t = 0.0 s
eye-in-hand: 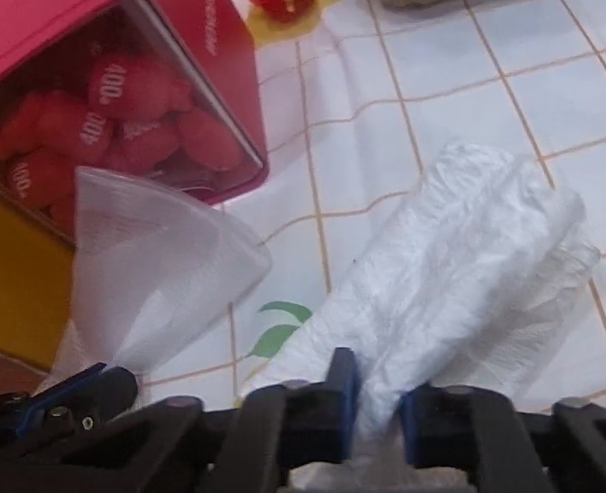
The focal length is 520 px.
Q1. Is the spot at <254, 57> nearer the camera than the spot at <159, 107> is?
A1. nope

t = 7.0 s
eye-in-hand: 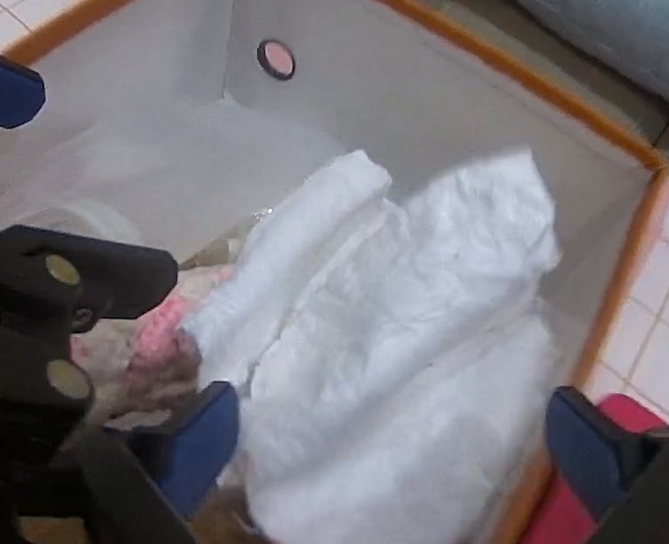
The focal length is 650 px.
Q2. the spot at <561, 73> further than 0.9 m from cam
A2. nope

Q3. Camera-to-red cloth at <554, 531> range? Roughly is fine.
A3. 0.15 m

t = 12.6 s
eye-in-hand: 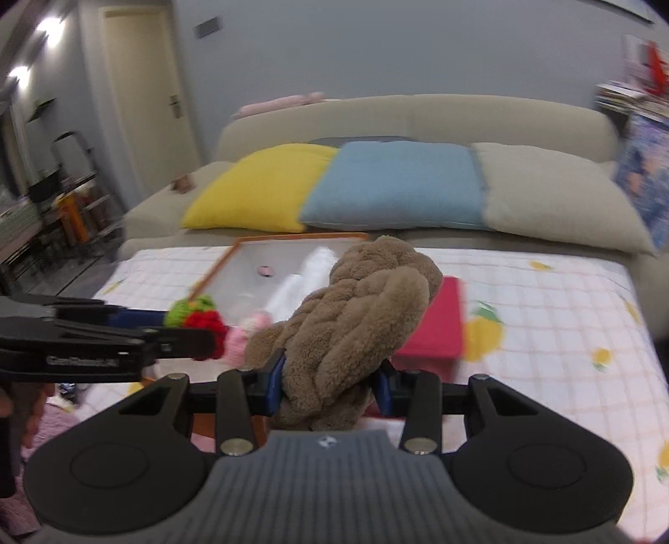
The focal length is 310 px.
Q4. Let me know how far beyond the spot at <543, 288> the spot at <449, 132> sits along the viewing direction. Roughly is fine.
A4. 0.64 m

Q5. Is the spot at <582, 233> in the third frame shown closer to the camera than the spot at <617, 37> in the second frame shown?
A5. nope

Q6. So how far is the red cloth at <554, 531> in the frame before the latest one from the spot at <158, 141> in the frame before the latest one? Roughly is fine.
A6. 0.26 m

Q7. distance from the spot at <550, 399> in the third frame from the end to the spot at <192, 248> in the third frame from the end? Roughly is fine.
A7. 0.15 m

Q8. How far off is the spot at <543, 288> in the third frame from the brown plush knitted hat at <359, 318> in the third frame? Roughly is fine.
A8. 0.49 m

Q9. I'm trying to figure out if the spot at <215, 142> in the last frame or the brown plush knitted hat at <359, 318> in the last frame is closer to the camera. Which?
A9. the brown plush knitted hat at <359, 318> in the last frame

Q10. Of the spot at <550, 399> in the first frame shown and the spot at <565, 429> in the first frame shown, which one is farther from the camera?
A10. the spot at <550, 399> in the first frame shown

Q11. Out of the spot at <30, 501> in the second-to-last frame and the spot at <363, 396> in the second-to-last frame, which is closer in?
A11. the spot at <30, 501> in the second-to-last frame

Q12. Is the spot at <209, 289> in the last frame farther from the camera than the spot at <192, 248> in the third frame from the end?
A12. yep

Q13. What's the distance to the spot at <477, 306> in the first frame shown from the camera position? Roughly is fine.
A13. 0.12 m

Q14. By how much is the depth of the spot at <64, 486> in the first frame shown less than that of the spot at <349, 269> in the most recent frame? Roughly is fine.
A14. 0.08 m

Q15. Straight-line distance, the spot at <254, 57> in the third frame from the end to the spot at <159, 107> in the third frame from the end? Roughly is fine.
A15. 0.10 m

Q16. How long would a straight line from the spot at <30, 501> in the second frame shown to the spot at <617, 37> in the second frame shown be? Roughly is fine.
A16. 0.45 m

